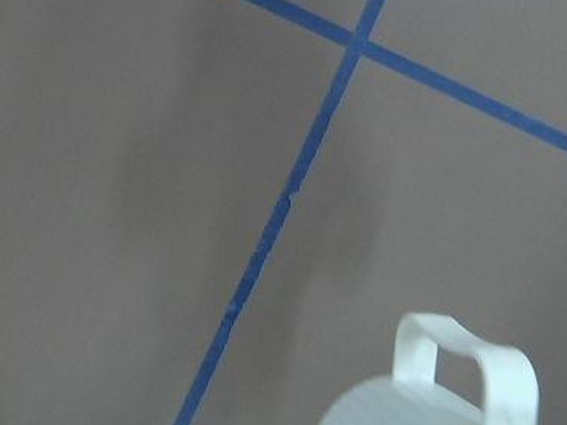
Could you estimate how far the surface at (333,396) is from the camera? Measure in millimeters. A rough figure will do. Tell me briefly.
Approximately 487 mm.
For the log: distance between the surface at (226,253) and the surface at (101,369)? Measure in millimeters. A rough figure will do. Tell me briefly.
Somewhere around 111 mm.
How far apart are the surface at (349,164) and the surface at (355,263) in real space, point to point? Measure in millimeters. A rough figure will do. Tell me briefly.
Roughly 66 mm.
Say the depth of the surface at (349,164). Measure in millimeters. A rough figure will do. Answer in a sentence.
The camera is 450 mm from the surface at (349,164).
